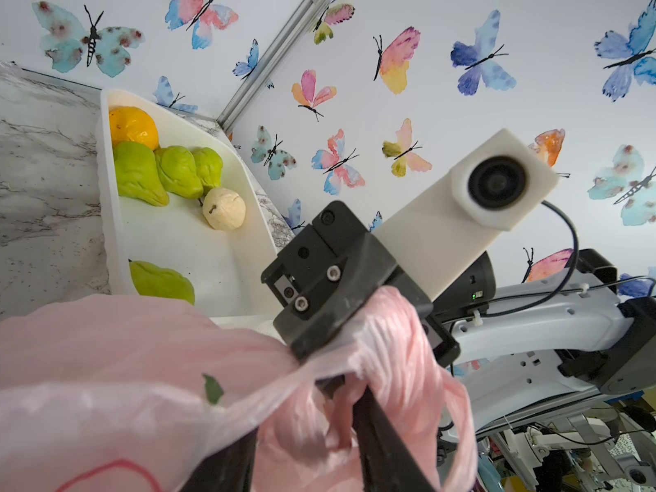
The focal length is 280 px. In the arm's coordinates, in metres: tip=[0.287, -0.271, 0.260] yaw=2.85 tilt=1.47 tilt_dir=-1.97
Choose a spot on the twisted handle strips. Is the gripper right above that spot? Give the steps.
Twisted handle strips: at (395, 340)
Spot straight below the gripper: below the picture
Error right in the picture ≈ 0.000 m
Error up in the picture ≈ 0.005 m
Picture right, in the arm's axes = (cos(yaw), sin(yaw)) = (cos(2.85), sin(2.85)) = (-0.958, 0.287)
Picture up, in the arm's axes = (-sin(yaw), cos(yaw)) = (-0.287, -0.958)
Move = error right · picture right + error up · picture up = 0.000 · (-0.958, 0.287) + 0.005 · (-0.287, -0.958) = (-0.001, -0.005) m
Target = tip + move = (0.287, -0.271) + (-0.001, -0.005) = (0.286, -0.276) m
Length of the move = √((-0.001)² + (-0.005)²) = 0.005 m
Lined up (within 0.02 m)? 0.005 < 0.02, so yes
